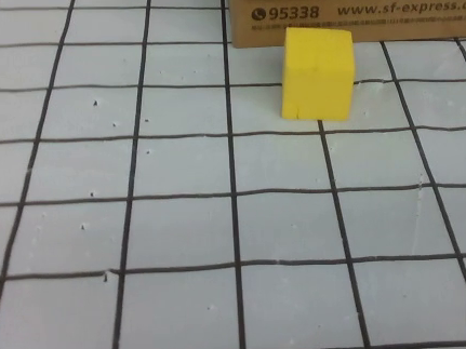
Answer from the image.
width of the yellow cube in scene: 3.7 cm
